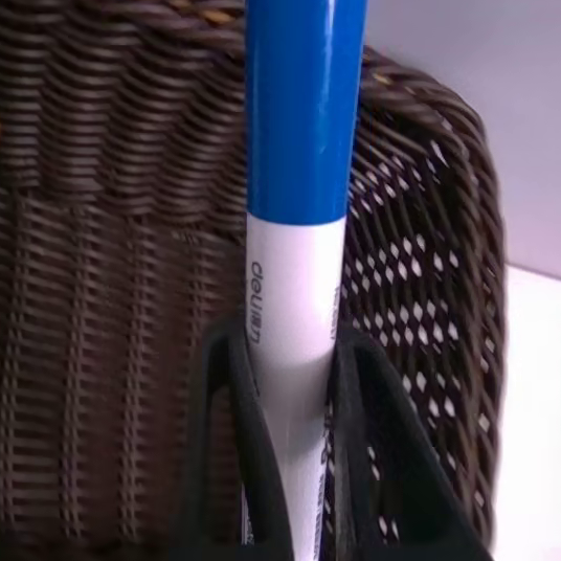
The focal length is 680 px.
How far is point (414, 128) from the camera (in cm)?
20.9
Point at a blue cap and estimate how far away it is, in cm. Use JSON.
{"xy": [303, 10], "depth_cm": 8.7}
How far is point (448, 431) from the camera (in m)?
0.201
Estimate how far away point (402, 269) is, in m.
0.228
